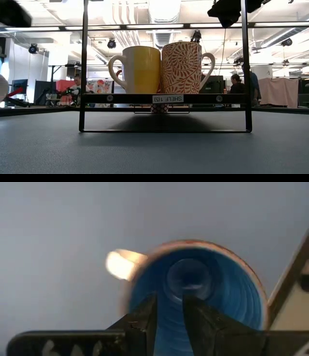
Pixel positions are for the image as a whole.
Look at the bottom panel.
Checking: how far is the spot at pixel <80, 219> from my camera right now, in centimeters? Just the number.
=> 15.9
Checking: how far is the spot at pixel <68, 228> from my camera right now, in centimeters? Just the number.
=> 16.1
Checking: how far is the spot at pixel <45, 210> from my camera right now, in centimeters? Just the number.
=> 15.7
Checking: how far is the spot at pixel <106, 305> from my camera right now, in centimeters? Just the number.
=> 18.3
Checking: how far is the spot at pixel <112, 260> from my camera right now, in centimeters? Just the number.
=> 17.1
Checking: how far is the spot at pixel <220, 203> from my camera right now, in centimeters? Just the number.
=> 16.0
